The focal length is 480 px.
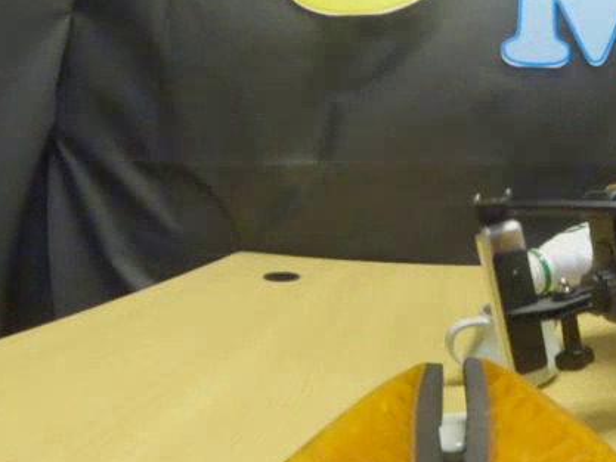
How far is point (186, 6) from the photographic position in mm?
835

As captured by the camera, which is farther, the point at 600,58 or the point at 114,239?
the point at 114,239

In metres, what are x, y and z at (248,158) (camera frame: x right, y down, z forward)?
(-0.113, -0.147, 0.878)

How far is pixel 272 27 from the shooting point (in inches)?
31.73

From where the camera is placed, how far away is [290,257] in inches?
36.84

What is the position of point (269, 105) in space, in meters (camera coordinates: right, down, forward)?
(-0.077, -0.251, 0.841)

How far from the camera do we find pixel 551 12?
673 mm

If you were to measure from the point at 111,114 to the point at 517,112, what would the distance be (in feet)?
2.611

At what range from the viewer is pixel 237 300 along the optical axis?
0.675 m

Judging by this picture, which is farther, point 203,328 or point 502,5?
point 502,5

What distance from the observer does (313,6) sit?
779 millimetres

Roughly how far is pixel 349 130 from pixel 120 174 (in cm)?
49.1

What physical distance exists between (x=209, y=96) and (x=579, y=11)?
2.339 ft

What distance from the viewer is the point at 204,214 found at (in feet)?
3.122

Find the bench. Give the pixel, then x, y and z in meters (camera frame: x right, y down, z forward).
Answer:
(148, 400), at (-0.148, 0.167, 0.372)

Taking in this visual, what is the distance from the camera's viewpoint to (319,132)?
0.837 meters

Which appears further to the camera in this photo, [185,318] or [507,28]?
[507,28]

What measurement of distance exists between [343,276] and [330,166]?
0.224m
